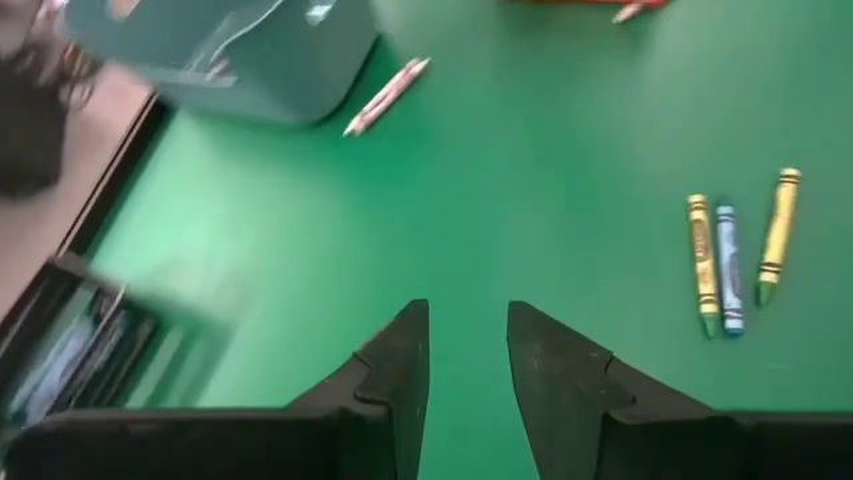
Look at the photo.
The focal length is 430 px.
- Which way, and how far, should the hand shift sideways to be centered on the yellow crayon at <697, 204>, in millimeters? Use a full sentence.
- Lining my fingers up with the yellow crayon at <697, 204> takes a sideways move of 158 mm to the right.
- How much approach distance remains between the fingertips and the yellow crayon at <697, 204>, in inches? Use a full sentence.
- The gripper's remaining advance to be level with the yellow crayon at <697, 204> is 6.6 in.
